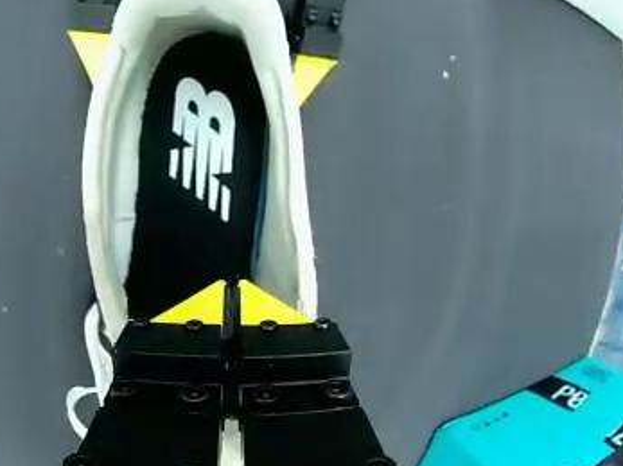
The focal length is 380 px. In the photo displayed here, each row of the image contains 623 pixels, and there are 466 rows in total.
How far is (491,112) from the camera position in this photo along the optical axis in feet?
0.837

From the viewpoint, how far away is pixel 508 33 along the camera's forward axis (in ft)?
0.827

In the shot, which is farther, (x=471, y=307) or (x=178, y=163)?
(x=471, y=307)

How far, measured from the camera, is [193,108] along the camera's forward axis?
0.150 m

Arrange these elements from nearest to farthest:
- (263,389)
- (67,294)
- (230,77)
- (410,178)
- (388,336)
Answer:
(263,389) → (230,77) → (67,294) → (410,178) → (388,336)

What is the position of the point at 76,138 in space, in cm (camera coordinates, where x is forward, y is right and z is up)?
(16.6, -12.2, 4.5)

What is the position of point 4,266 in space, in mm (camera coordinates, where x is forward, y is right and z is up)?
(167, -171, -30)

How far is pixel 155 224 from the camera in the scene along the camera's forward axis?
0.531 ft

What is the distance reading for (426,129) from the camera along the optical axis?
9.30 inches

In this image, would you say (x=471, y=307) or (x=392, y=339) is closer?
(x=392, y=339)

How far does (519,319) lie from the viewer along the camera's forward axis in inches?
12.50

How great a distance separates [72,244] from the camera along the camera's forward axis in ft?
0.584

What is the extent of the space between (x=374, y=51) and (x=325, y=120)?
0.056 m

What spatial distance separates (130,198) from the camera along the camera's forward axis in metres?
0.153

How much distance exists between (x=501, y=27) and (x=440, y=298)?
0.214 metres

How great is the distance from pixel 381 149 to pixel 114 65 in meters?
0.167

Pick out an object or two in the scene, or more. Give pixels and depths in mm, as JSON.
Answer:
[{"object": "insole", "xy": [205, 156], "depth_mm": 157}]

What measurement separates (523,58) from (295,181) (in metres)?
0.267
